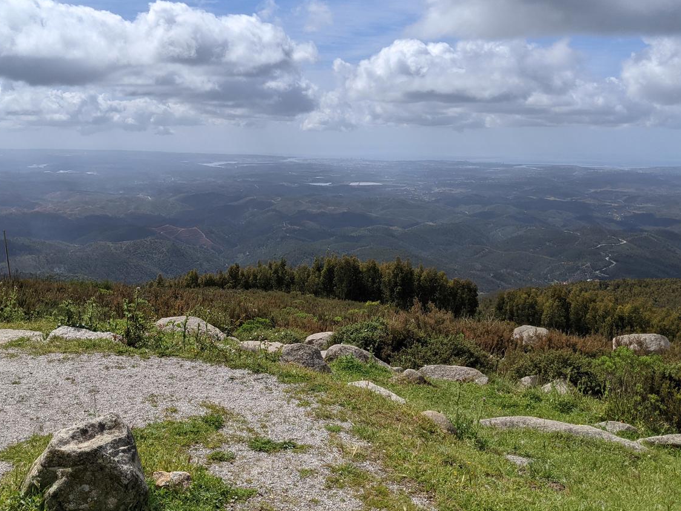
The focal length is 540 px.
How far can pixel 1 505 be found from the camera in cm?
524

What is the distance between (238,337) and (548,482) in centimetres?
1052

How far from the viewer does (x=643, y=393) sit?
1183cm

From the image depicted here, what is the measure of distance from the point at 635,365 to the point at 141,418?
10.8 meters

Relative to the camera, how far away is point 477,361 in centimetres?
1583

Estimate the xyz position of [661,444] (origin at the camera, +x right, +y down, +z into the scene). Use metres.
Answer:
(5.42, 3.20, 9.39)

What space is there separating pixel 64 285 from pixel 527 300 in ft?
90.5

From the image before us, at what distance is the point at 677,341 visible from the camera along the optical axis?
21788mm

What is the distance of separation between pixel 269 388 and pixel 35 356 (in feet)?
17.1

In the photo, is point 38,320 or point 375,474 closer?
point 375,474

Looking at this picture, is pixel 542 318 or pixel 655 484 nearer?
pixel 655 484

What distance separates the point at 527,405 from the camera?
12037mm

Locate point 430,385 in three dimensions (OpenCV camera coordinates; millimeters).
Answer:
(2067, 3032, 12556)

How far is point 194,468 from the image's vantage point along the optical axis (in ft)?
21.4

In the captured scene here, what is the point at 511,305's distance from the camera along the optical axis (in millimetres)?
36571

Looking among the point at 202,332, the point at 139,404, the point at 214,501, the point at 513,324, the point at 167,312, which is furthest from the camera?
the point at 513,324

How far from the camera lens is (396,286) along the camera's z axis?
1524 inches

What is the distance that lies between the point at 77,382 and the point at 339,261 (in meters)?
31.4

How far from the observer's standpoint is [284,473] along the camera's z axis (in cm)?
667

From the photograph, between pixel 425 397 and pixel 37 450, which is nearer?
pixel 37 450

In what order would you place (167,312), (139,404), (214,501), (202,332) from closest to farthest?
(214,501) < (139,404) < (202,332) < (167,312)

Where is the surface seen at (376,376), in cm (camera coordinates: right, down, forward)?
(83, 287, 1277)

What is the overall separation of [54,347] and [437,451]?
28.4 ft
